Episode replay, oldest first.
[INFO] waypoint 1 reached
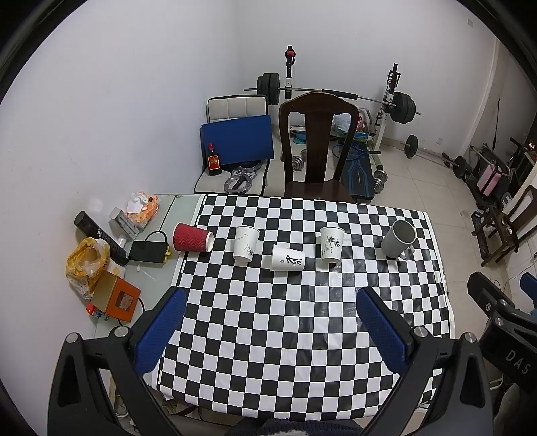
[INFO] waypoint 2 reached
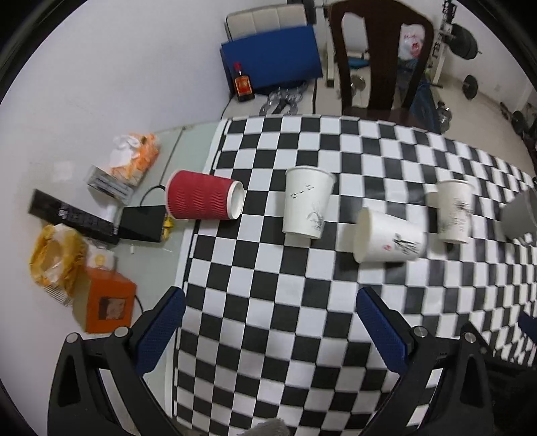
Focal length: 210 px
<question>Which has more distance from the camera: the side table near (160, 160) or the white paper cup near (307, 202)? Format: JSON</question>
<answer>{"result": "side table"}</answer>
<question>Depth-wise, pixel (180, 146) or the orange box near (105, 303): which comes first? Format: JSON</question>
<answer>{"result": "orange box near (105, 303)"}</answer>
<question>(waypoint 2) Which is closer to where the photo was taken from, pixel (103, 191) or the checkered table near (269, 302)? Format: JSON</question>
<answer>{"result": "checkered table near (269, 302)"}</answer>
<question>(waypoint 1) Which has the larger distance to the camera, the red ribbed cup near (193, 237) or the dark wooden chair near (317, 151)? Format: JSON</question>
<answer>{"result": "dark wooden chair"}</answer>
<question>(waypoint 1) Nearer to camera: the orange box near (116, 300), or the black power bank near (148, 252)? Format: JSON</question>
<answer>{"result": "orange box"}</answer>
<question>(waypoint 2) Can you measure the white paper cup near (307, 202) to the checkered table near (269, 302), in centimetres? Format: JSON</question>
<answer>{"result_cm": 15.4}</answer>
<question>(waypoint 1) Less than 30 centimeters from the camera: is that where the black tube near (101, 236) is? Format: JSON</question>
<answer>{"result": false}</answer>
